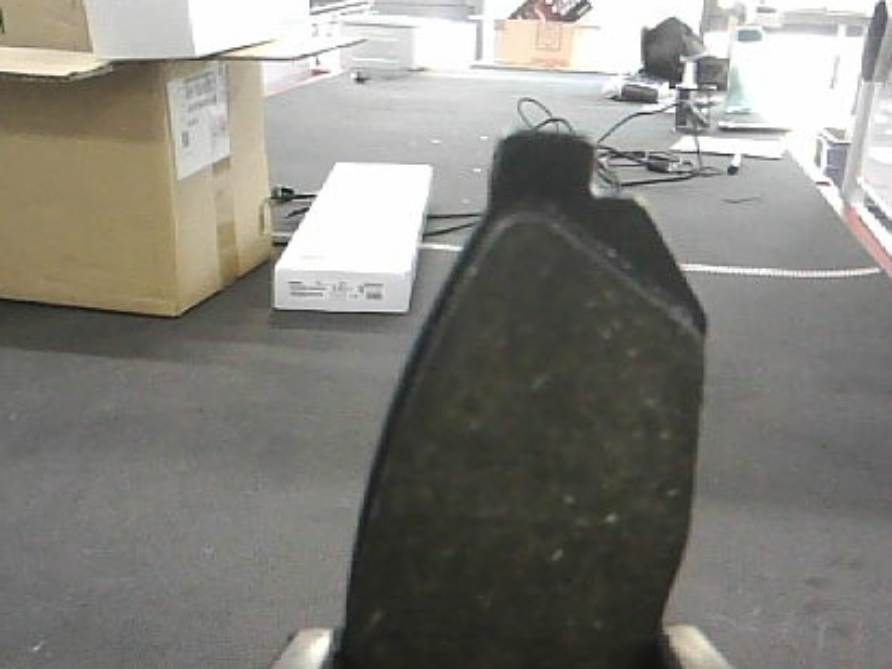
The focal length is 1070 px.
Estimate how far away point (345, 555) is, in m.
0.673
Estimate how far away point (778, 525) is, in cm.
73.3
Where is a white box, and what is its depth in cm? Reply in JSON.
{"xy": [347, 258], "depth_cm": 113.3}
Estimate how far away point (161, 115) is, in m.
0.997
